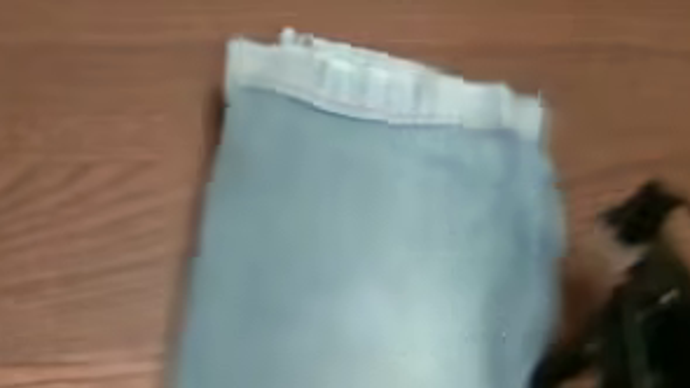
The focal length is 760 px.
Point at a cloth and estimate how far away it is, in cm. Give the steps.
Location: (375, 295)
Edges: (189, 277), (562, 243)
Apparent size = sqrt((562 - 189)^2 + (277 - 243)^2) = 375 px
Physical size ≈ 25.0 cm
Distance from the camera = focal length * physical size / apparent size = 760 * 25.0 / 375 = 50.7 cm
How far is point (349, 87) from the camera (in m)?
0.517
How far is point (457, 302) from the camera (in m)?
0.491
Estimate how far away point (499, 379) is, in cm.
47.8
